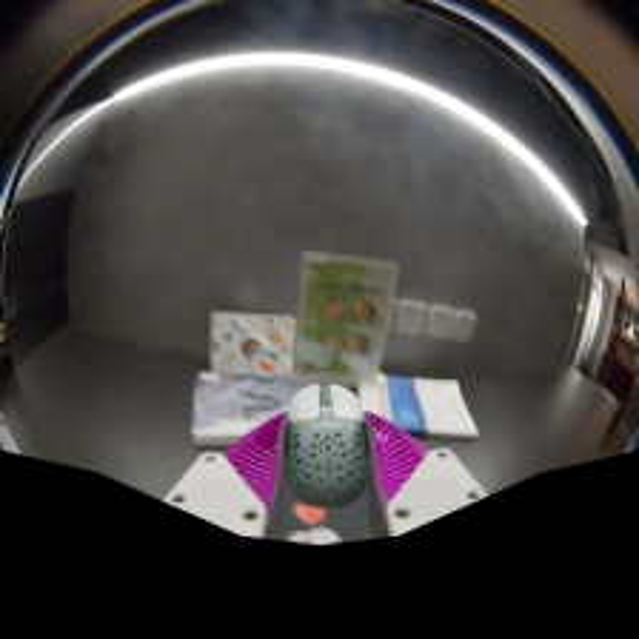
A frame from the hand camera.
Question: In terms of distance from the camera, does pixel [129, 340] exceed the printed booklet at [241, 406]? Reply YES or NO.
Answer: YES

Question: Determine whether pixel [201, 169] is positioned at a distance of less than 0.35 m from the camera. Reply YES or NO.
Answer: NO

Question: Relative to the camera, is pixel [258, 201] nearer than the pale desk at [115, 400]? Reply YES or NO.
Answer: NO

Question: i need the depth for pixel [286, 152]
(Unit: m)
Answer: Approximately 0.520 m

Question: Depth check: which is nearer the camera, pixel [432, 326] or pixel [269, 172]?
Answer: Pixel [269, 172]

